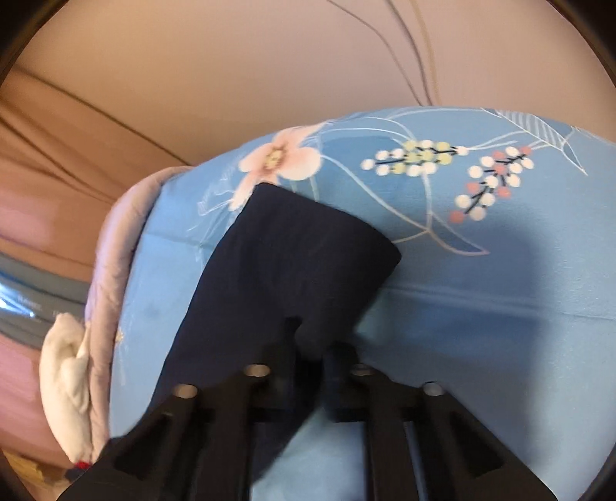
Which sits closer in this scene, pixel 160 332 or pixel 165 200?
pixel 160 332

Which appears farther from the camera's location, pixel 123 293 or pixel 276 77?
pixel 276 77

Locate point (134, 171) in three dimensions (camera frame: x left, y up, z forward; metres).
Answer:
(0.888, 0.478, 0.911)

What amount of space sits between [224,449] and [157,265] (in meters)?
0.246

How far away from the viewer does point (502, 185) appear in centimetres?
7.1

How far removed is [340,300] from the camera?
9.5 centimetres

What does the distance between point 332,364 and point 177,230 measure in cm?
20.7

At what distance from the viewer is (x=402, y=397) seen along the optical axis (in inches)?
2.54

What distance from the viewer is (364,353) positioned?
0.305 ft

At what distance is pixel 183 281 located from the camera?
0.580 ft

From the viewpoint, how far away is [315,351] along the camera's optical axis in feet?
0.307

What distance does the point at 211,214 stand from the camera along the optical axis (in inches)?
6.93

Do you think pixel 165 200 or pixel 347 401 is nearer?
pixel 347 401

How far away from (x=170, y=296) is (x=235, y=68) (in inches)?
25.12

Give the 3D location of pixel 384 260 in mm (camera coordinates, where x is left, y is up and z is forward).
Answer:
(-32, 2, 95)

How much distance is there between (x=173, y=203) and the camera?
0.818 ft
